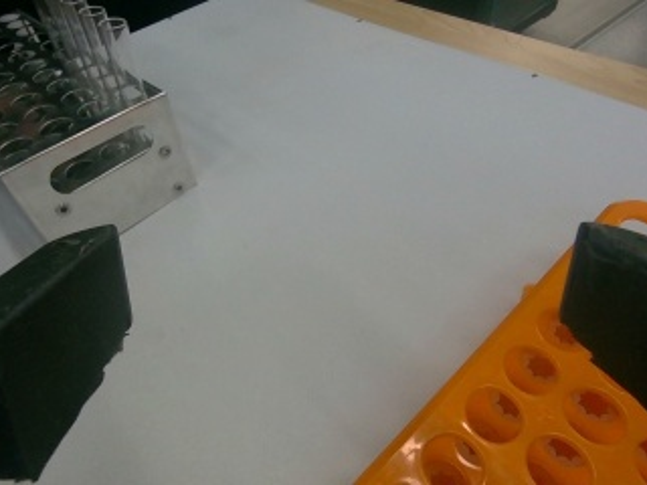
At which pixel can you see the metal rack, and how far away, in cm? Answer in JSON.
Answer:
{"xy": [102, 168], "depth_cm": 25.9}

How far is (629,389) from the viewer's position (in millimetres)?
74

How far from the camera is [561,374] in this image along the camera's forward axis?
154 mm

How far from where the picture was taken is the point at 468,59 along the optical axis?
398mm

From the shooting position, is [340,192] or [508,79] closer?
[340,192]

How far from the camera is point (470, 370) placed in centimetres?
15.7

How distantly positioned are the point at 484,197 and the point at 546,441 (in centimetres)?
17.1

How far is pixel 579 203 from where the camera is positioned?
10.68 inches

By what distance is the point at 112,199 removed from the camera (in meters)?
0.27

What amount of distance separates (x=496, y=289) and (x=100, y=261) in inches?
8.16

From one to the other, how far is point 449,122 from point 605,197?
0.392ft

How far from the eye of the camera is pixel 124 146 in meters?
0.27

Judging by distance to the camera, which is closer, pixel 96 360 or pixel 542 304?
pixel 96 360

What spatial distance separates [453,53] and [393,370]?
1.049 feet

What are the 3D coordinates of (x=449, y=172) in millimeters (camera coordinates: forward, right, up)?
(300, 86, 47)

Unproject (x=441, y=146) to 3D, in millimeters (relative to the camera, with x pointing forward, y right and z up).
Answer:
(319, 85, 69)

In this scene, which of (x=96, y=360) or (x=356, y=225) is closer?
(x=96, y=360)

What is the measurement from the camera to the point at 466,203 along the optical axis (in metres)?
0.28
